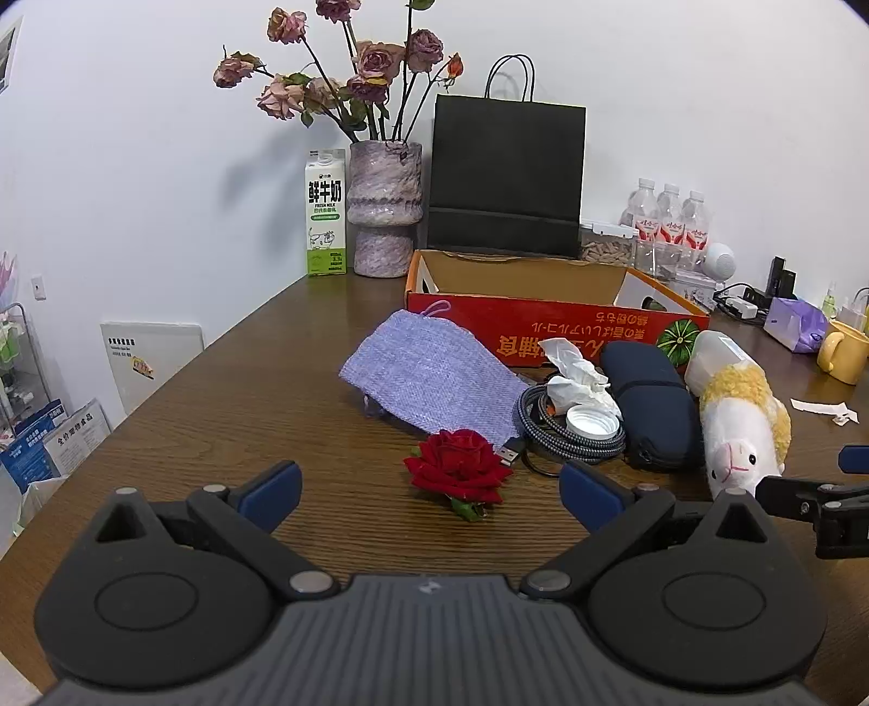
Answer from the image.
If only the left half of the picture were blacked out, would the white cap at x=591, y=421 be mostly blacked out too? No.
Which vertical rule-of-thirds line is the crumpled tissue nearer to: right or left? Right.
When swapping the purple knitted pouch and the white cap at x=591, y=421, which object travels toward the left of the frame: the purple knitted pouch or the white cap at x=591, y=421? The white cap.
